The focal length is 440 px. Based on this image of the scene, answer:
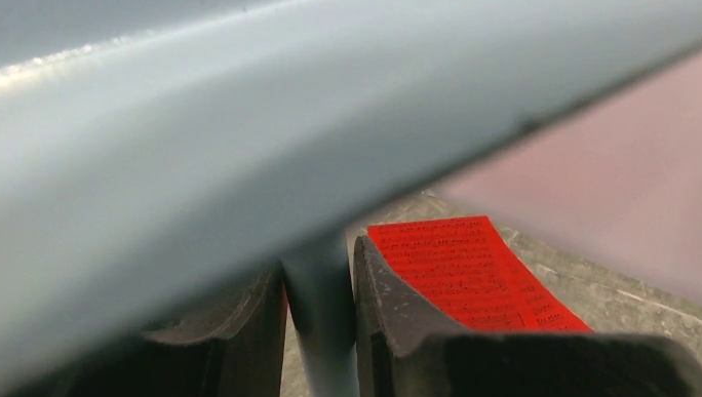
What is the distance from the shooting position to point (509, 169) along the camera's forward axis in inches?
30.06

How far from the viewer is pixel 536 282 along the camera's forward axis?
645mm

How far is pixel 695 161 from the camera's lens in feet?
1.816

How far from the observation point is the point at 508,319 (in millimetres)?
592

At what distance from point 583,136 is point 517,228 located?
7.91 inches

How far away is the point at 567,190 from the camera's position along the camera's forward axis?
0.699 meters

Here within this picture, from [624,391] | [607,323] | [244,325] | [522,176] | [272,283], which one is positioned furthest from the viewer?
[522,176]

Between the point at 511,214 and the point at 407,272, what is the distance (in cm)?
24.3

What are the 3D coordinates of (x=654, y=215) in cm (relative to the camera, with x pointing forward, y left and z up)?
(61.7, -42.1, -2.4)

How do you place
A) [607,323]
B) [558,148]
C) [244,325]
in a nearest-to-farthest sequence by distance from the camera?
1. [244,325]
2. [607,323]
3. [558,148]

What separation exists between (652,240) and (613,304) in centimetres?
11.7

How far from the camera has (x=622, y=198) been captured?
25.16 inches

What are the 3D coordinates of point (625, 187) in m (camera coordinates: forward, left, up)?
(0.629, -0.389, 0.016)

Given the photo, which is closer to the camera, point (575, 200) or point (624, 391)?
point (624, 391)

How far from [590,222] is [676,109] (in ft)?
0.684

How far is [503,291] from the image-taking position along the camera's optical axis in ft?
2.091

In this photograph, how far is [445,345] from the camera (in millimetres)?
38

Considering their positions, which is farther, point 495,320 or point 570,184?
point 570,184

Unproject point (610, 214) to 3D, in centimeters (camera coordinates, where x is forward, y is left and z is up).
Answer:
(66.2, -38.5, -2.4)

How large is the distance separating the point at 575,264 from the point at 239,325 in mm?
702

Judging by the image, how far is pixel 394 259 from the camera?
2.368ft

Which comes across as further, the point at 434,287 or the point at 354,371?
the point at 434,287

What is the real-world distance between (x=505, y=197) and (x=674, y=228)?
0.837ft
